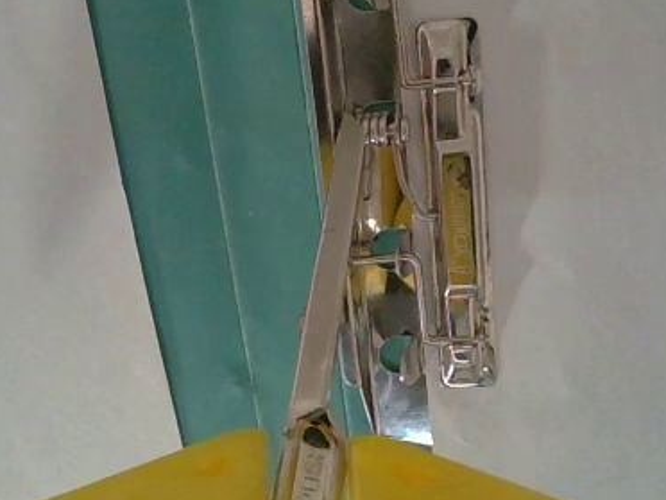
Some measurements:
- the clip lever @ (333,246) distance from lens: 11.2cm
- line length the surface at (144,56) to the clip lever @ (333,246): 5.3cm
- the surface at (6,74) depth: 13.4cm
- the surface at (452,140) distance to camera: 12.3cm
